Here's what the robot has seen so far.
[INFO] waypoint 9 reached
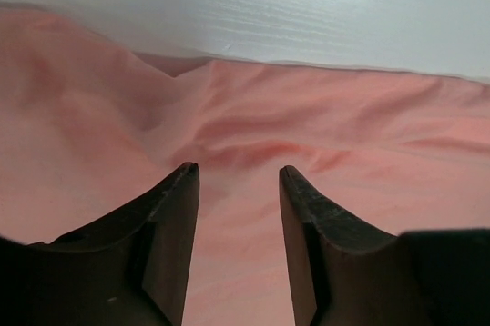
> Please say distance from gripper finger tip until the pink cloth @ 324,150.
The pink cloth @ 324,150 is 4.2 in away.
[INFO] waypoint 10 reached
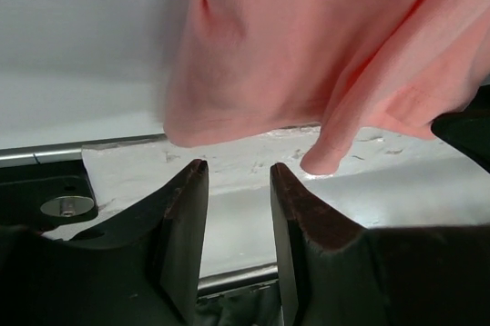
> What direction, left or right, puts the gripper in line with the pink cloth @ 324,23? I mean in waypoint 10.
The pink cloth @ 324,23? right.
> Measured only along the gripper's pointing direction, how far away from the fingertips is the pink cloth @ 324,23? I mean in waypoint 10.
Approximately 1.7 in.
